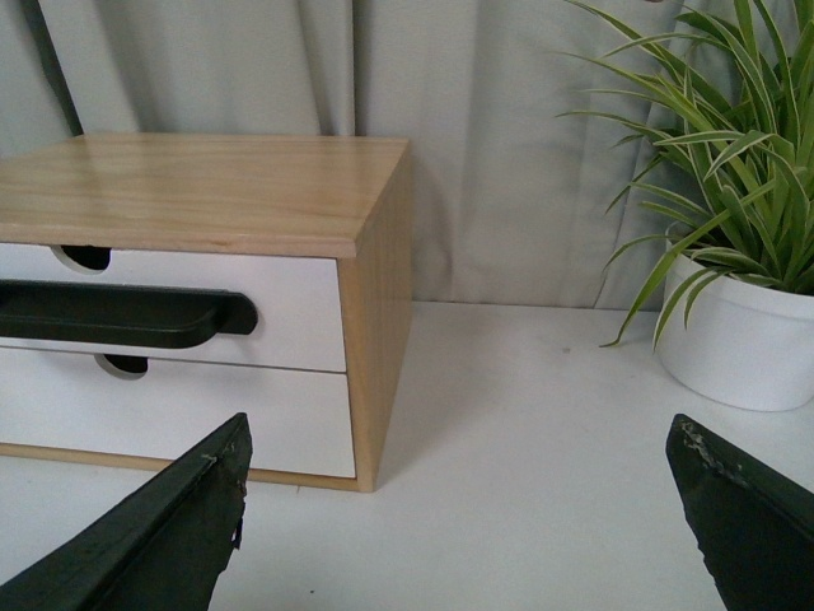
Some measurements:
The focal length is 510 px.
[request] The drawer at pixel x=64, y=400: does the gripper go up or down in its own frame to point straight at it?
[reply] Down.
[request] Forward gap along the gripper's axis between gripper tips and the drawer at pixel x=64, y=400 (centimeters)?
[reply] Approx. 21.9 cm.
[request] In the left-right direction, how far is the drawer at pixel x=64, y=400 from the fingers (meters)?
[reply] Left: 0.269 m.
